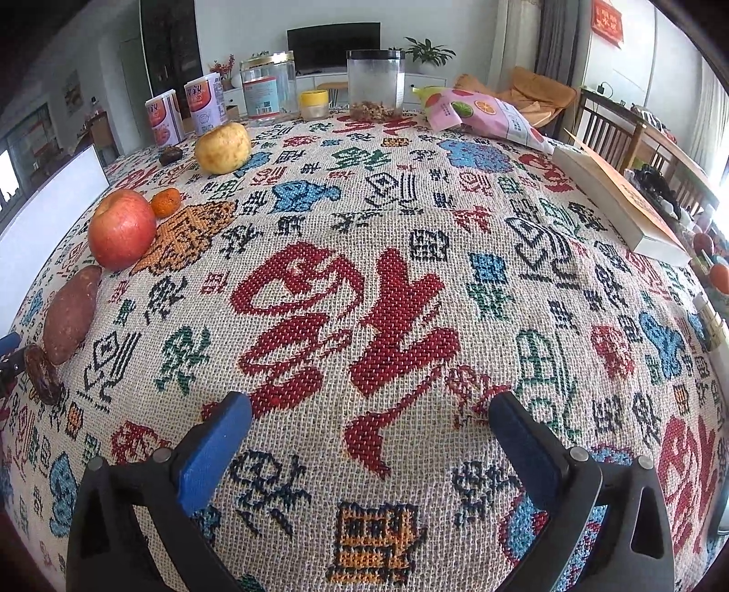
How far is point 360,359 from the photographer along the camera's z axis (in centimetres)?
12.4

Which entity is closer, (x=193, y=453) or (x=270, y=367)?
(x=193, y=453)

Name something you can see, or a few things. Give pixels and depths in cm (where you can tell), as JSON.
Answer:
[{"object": "book", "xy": [614, 195]}, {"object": "plastic jar", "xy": [375, 84], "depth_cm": 29.8}, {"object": "snack bag", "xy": [482, 114], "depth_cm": 28.2}]

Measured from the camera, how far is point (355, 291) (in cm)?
14.7

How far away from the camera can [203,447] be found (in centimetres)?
6.7

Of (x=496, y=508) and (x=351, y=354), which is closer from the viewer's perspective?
(x=496, y=508)

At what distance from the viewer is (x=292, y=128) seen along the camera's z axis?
1.095ft

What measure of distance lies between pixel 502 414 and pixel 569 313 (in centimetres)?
9.2

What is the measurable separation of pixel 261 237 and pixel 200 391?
10.7cm

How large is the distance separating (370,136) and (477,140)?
145mm

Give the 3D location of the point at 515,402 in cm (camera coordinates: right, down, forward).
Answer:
(5.4, 3.3, 8.9)

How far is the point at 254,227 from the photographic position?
176 millimetres

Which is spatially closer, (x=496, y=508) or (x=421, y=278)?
(x=496, y=508)

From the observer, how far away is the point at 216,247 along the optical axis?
171mm

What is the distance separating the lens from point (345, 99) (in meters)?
1.987

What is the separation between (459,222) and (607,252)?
0.153 meters

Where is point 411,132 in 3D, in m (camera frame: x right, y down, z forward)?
(0.055, -0.236, 0.308)

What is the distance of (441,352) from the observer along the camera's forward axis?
0.125 metres
